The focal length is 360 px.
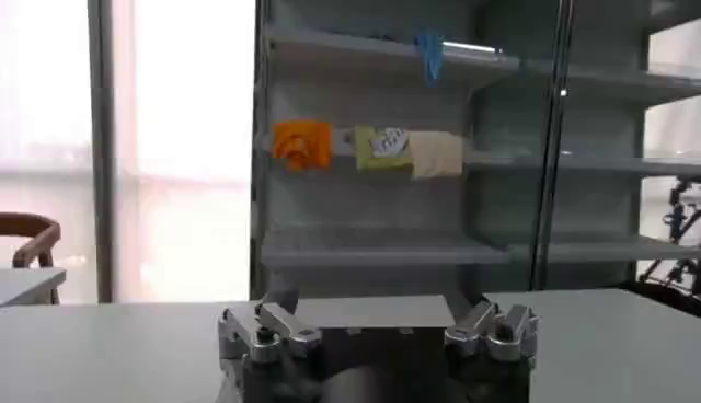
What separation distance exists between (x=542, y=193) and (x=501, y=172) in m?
0.256

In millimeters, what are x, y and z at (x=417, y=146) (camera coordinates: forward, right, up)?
(1217, 223, 201)

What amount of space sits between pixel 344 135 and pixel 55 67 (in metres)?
1.318

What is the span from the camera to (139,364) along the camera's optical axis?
1.400ft

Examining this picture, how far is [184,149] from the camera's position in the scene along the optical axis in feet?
5.347

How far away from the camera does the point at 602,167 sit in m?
1.450

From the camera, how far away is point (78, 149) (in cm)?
157.8

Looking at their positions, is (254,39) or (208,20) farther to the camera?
(208,20)

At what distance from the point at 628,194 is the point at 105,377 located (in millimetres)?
2260

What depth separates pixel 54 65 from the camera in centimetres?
152.2

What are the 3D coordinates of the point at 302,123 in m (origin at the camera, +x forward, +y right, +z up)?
(1.136, -0.153, 0.260)

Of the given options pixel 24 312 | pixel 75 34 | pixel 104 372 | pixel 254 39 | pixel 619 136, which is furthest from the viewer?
pixel 619 136

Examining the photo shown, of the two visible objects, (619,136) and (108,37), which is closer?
(108,37)

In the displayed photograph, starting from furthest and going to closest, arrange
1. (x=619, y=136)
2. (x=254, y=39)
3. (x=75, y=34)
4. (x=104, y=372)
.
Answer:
1. (x=619, y=136)
2. (x=75, y=34)
3. (x=254, y=39)
4. (x=104, y=372)

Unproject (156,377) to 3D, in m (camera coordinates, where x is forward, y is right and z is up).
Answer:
(0.402, -0.219, -0.192)

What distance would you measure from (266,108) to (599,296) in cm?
126.8

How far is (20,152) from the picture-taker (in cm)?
154.2

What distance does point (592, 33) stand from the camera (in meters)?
1.266

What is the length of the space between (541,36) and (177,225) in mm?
1661

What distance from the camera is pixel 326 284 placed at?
5.111ft

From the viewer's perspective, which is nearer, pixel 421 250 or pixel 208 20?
pixel 421 250

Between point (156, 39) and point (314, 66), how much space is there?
758 millimetres

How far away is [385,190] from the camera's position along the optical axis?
5.245ft
